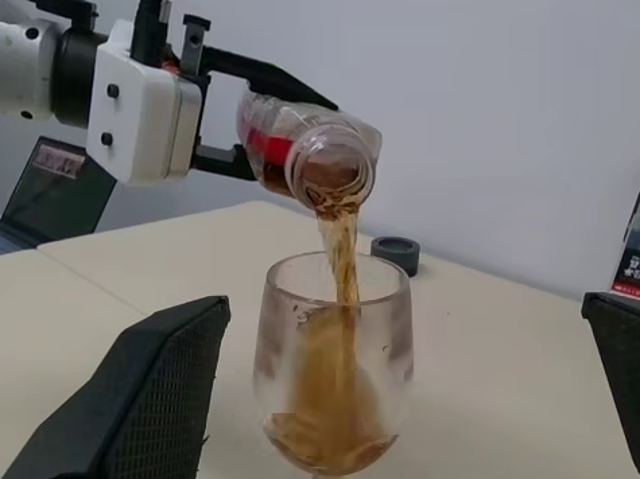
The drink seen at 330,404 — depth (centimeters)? Somewhere near 21.0 cm.
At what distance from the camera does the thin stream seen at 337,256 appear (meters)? I'd estimate 0.220 m.
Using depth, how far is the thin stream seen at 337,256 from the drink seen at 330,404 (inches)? Close to 2.4 in.
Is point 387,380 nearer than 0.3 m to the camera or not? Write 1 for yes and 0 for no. 1
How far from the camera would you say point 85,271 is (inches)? It's about 25.5 in away.
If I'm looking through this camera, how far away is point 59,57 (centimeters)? 25.2 cm from the camera.
